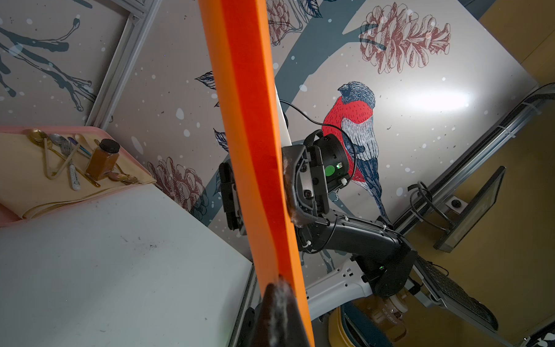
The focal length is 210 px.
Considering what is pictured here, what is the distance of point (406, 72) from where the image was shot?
1.956 ft

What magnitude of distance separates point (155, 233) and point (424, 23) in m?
0.915

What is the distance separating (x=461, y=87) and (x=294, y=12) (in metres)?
0.514

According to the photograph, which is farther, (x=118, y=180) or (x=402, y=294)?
(x=402, y=294)

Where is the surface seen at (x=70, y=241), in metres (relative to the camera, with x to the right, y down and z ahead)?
(-0.436, 0.134, 0.430)

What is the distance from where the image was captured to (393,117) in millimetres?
631

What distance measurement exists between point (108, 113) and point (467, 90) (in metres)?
1.143

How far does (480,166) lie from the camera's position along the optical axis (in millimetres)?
609

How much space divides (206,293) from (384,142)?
0.659 m

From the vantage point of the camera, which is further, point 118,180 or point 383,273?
point 118,180

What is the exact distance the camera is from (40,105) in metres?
0.568

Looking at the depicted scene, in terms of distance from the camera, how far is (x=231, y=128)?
3.93 inches

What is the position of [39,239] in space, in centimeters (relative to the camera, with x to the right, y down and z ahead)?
(-46.6, 12.0, 39.9)

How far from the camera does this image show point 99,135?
2.296 feet

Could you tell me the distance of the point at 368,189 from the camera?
2.282 feet

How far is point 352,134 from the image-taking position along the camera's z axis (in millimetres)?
657

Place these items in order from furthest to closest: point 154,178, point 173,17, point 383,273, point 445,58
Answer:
point 154,178 → point 173,17 → point 445,58 → point 383,273
